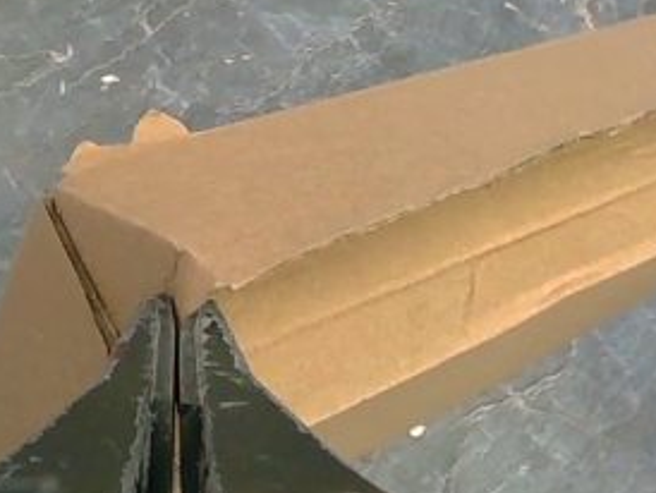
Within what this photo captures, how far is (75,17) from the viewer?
0.42m

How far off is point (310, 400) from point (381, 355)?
2.1 cm

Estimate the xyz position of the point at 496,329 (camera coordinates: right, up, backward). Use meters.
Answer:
(0.036, -0.018, -0.216)

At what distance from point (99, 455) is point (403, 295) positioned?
0.12 metres

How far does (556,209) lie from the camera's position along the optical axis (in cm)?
23.5

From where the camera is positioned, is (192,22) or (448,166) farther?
(192,22)

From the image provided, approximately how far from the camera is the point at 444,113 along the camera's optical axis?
0.684ft

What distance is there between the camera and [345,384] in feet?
0.62

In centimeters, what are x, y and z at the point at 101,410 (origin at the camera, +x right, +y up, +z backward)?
(-2.4, -1.7, -9.8)

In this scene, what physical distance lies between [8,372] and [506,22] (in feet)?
1.41

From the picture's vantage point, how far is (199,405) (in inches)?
3.99

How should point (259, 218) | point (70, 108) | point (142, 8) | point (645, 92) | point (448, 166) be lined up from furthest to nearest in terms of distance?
point (142, 8)
point (70, 108)
point (645, 92)
point (448, 166)
point (259, 218)

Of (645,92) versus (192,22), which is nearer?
(645,92)

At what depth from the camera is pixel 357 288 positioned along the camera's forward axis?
19.6cm

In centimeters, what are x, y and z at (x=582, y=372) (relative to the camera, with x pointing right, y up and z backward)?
(11.5, -5.7, -45.5)

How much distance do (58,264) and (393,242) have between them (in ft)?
0.24

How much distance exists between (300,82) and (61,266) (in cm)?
30.8

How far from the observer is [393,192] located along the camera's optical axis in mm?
174

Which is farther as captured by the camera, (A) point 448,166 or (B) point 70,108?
(B) point 70,108

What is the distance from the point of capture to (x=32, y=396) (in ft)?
0.64

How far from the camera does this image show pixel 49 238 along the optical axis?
174 mm

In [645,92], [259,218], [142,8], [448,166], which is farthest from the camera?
[142,8]
